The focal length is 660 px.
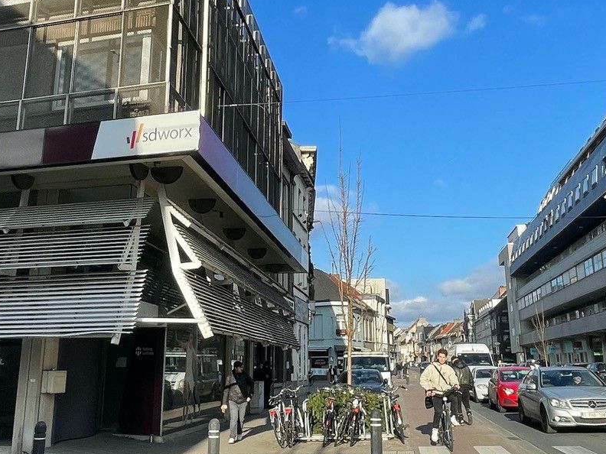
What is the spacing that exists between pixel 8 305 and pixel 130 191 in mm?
3230

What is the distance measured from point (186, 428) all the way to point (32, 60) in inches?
388

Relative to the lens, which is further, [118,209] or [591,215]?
[591,215]

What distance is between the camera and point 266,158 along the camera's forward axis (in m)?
22.9

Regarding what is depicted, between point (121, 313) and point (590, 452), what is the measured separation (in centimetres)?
870

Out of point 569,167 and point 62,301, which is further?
point 569,167

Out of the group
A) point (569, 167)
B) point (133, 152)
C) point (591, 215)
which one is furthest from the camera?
point (569, 167)

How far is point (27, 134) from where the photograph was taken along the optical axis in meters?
12.6

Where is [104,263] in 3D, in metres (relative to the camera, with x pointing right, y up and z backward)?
(-3.64, -0.65, -12.05)

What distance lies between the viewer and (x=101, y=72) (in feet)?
43.7

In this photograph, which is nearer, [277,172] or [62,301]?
[62,301]

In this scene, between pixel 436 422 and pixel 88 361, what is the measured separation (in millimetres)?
8072

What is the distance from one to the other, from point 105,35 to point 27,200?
12.7ft

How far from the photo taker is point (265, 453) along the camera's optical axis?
13008 mm

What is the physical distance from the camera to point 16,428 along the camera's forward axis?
1317cm

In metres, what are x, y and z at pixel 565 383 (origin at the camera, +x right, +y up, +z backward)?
(6.43, -3.80, -16.51)

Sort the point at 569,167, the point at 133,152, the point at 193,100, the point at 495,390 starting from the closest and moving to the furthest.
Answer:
the point at 133,152 < the point at 193,100 < the point at 495,390 < the point at 569,167

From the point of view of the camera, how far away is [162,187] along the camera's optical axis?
13510 mm

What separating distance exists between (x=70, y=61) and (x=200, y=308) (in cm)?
598

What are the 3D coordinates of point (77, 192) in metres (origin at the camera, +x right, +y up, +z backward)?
(-4.92, 0.75, -14.23)

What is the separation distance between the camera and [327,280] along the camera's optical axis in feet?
246

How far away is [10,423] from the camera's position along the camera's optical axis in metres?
13.4

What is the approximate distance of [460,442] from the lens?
13952 millimetres
